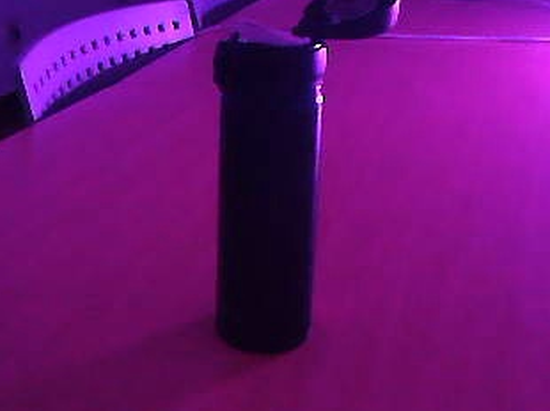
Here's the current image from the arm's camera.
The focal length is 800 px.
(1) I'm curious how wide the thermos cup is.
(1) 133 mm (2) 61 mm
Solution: 2
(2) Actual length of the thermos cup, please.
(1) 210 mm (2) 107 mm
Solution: 1
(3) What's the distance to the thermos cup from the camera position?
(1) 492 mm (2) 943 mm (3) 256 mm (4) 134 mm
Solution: 1
